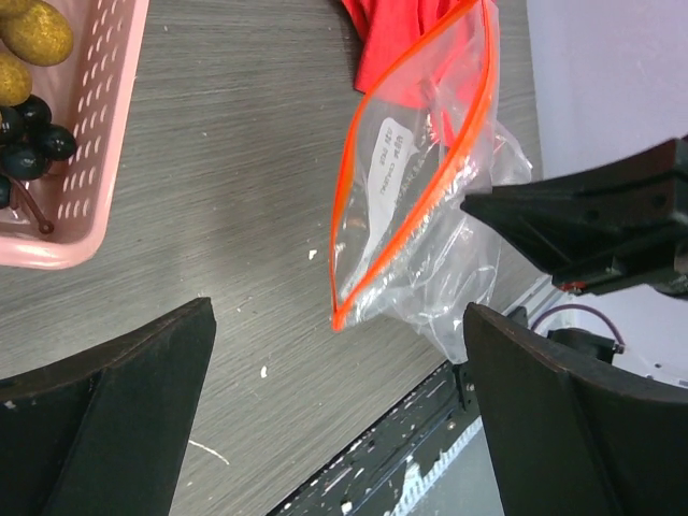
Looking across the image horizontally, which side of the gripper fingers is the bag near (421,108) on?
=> right
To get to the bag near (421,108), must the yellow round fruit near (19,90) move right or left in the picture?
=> right
